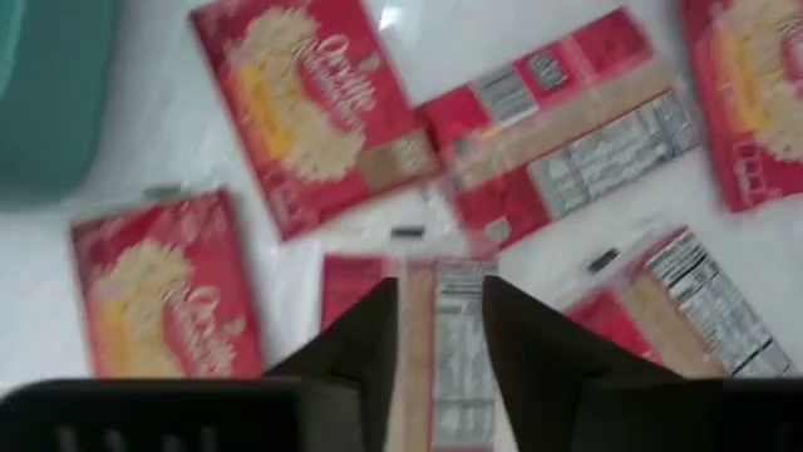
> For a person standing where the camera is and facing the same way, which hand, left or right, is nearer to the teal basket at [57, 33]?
left
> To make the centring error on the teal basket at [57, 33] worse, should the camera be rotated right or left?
right
